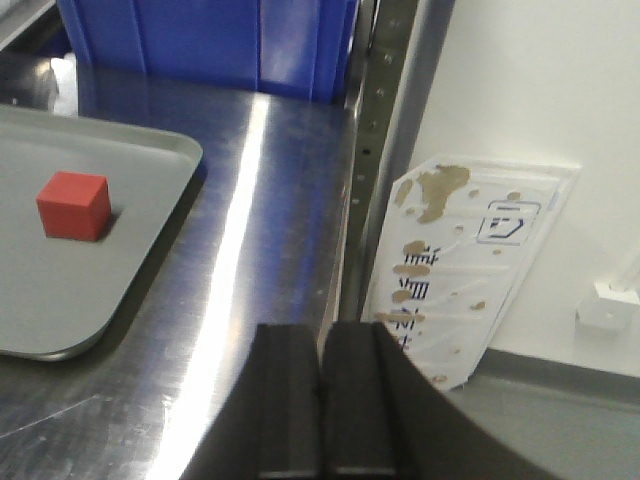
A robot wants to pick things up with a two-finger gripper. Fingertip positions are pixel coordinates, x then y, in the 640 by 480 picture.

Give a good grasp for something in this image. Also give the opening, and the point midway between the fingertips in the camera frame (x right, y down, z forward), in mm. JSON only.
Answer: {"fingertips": [[12, 227], [142, 210]], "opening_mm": 86, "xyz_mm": [-176, -4, 365]}

